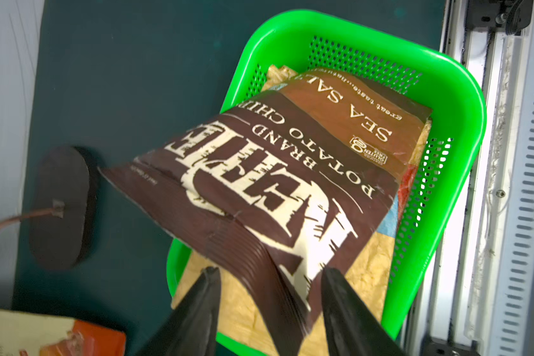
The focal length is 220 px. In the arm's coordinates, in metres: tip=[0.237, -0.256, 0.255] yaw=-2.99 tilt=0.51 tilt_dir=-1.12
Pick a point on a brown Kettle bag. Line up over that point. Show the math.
Brown Kettle bag: pixel (284, 171)
Spot straight below the gripper: (278, 257)
Offset right in the picture ≈ -0.001 m
Offset up in the picture ≈ 0.043 m
Picture right, in the arm's axes = (cos(yaw), sin(yaw)) = (cos(-2.99), sin(-2.99)) = (-0.989, -0.151)
Picture up, in the arm's axes = (-sin(yaw), cos(yaw)) = (0.151, -0.989)
Move = offset right × picture right + offset up × picture up = -0.001 × (-0.989, -0.151) + 0.043 × (0.151, -0.989) = (0.007, -0.042) m
New position = tip + move = (0.237, -0.256) + (0.007, -0.042) = (0.244, -0.298) m
Distance to move = √(0.007² + (-0.042)²) = 0.043 m
Lined up before the move (within 0.02 m)? 0.043 ≥ 0.02, so no
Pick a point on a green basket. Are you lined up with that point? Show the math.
Green basket: pixel (465, 112)
Spot straight below the gripper: (278, 257)
Offset right in the picture ≈ 0.173 m
Offset up in the picture ≈ 0.095 m
Picture right, in the arm's axes = (cos(yaw), sin(yaw)) = (cos(-2.99), sin(-2.99)) = (-0.989, -0.151)
Picture up, in the arm's axes = (-sin(yaw), cos(yaw)) = (0.151, -0.989)
Move = offset right × picture right + offset up × picture up = 0.173 × (-0.989, -0.151) + 0.095 × (0.151, -0.989) = (-0.157, -0.120) m
New position = tip + move = (0.237, -0.256) + (-0.157, -0.120) = (0.080, -0.376) m
Distance to move = √((-0.157)² + (-0.120)²) = 0.198 m
Lined up (within 0.02 m)? 0.198 ≥ 0.02, so no
